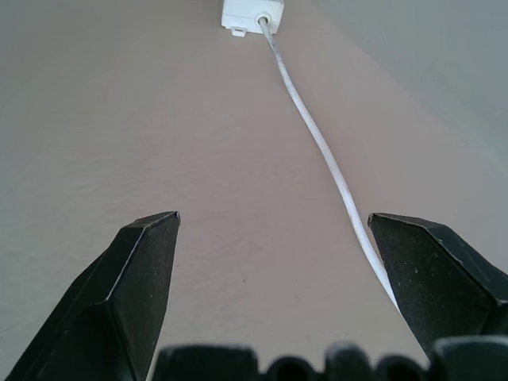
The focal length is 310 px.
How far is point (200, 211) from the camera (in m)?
0.224
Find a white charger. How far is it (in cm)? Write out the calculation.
Pixel: (242, 15)
Endpoints: (221, 18), (280, 18)
Size in pixels = 280 − 221 = 59 px
Physical size ≈ 6.2 cm
Distance = focal length × physical size ÷ size in pixels = 310 × 6.2 ÷ 59 = 32.6 cm
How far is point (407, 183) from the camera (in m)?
0.285
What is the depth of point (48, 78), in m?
0.248
